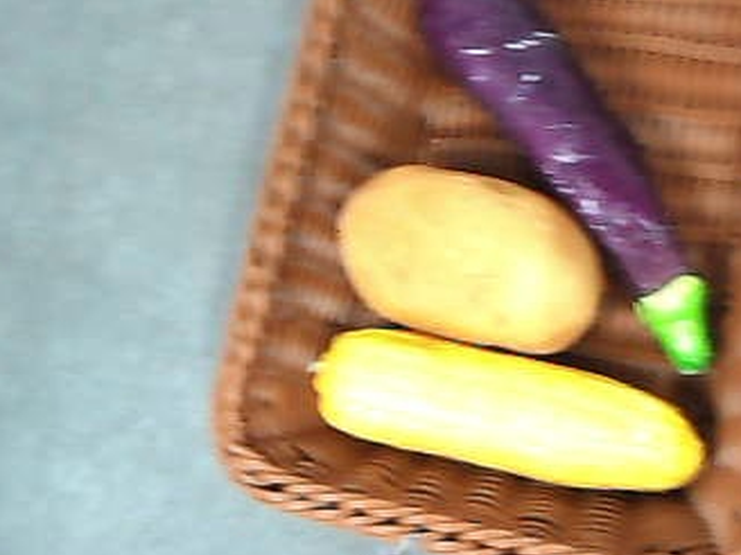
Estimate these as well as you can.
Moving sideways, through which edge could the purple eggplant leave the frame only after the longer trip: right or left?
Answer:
left
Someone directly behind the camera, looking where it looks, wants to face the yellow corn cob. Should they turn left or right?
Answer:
right
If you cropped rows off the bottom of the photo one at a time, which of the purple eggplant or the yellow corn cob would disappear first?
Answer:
the yellow corn cob
